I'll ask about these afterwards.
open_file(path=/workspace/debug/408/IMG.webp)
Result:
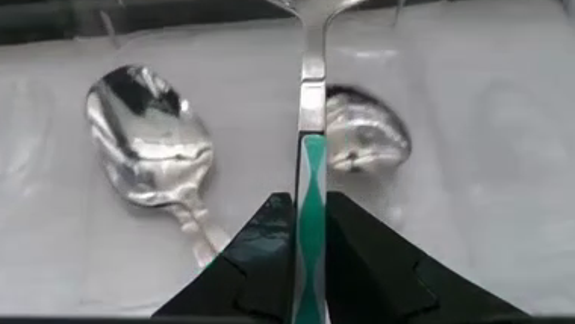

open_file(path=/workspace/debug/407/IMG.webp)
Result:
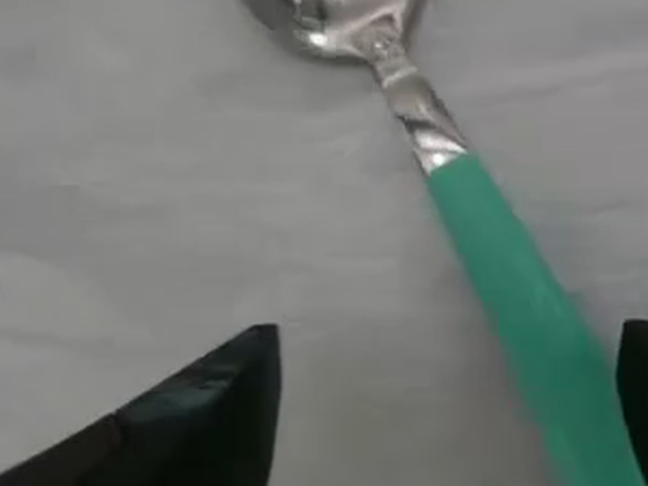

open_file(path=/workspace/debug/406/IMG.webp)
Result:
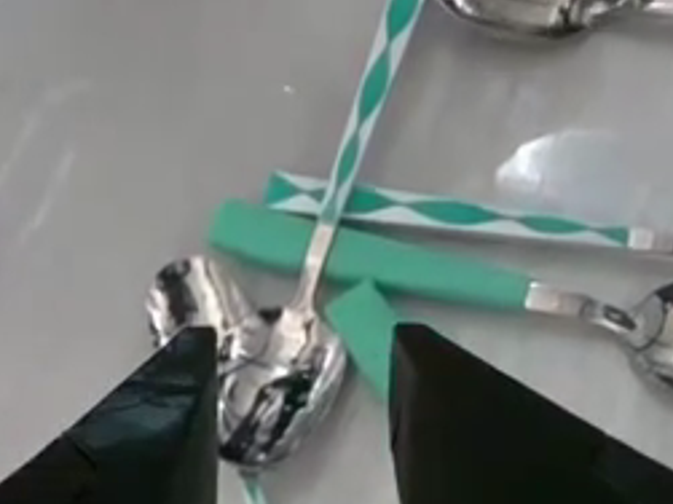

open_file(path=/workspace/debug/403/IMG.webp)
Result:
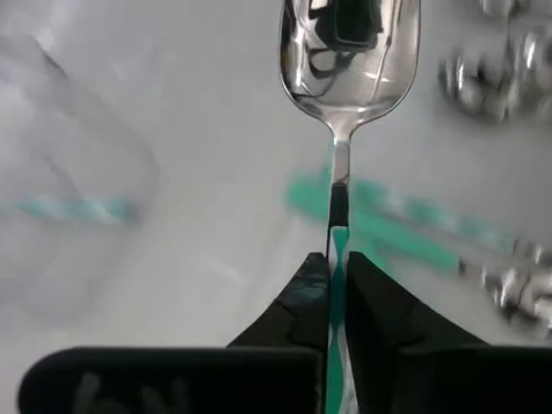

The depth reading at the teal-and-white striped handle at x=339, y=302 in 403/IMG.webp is 93 mm.
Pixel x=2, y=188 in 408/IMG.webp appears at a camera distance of 191 mm.
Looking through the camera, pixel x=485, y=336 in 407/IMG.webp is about 125 mm away.
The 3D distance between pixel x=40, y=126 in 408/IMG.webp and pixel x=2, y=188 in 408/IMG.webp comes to 31 mm.
